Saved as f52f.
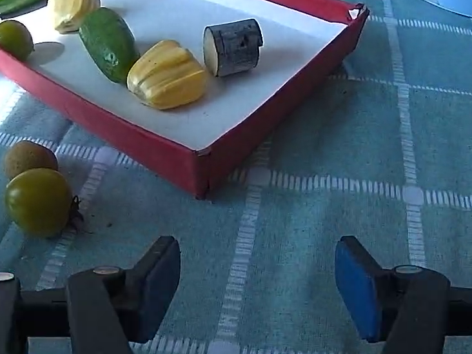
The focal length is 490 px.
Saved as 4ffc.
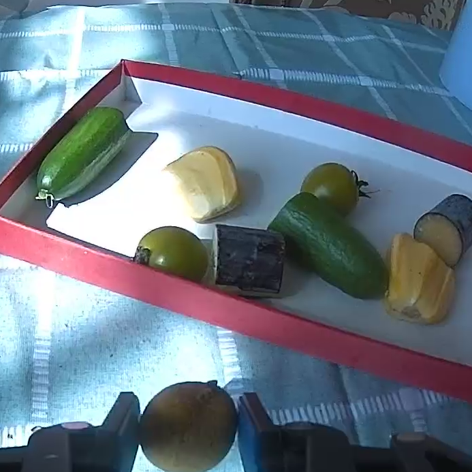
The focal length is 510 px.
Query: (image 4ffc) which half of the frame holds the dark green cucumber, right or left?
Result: right
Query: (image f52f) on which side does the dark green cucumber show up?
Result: left
